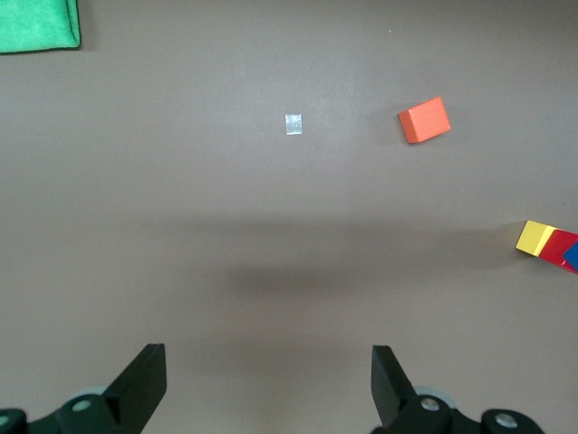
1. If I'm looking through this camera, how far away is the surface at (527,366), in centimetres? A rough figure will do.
61 centimetres.
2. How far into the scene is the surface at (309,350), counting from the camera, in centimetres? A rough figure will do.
61 centimetres.
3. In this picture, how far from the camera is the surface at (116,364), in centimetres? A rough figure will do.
61 centimetres.
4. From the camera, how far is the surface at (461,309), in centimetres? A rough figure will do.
59 centimetres.
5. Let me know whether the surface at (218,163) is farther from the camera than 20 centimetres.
Yes.
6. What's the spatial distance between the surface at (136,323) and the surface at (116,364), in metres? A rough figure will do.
0.09 metres.
